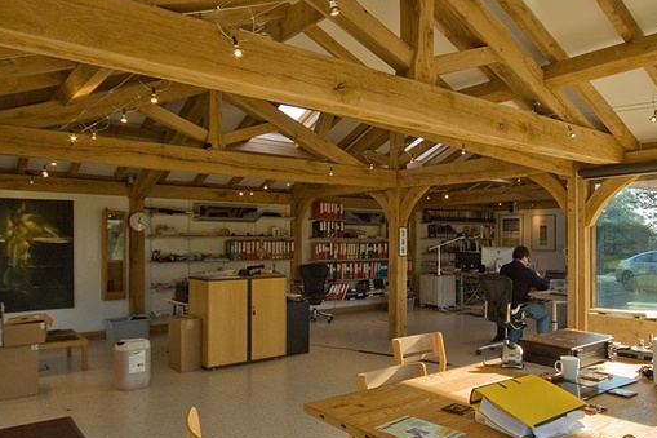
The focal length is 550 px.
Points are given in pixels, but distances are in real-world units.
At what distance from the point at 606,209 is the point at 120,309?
290 inches

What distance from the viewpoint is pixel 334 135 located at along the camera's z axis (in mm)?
8879

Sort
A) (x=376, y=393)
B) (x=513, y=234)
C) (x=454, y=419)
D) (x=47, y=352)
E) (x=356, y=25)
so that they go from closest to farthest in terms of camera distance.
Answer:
(x=454, y=419), (x=376, y=393), (x=356, y=25), (x=47, y=352), (x=513, y=234)

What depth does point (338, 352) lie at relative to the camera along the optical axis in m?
7.70

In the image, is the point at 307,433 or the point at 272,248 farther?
the point at 272,248

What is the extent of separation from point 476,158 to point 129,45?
19.9 feet

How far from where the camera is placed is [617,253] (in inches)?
245

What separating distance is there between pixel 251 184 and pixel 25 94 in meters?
4.73

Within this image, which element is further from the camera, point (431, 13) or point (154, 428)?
point (154, 428)

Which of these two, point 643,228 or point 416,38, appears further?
point 643,228

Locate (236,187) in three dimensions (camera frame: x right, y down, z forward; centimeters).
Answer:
(-164, -57, 1034)

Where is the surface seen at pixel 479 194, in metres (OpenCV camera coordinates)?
(2.99, -0.48, 10.66)

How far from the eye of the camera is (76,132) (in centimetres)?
614

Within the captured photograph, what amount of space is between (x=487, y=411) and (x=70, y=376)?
5717 mm

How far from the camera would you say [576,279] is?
6.15 metres

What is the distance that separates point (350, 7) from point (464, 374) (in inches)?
98.7

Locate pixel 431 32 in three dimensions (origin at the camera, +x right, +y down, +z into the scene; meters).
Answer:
(0.75, -1.33, 3.92)

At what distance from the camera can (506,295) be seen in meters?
7.27

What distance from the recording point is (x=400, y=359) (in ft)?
11.3

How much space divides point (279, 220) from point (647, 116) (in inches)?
290

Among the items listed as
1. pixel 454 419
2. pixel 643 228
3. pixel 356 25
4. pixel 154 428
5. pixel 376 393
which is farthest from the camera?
pixel 643 228

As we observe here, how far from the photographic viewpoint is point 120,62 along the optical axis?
274cm

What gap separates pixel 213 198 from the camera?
10108 millimetres
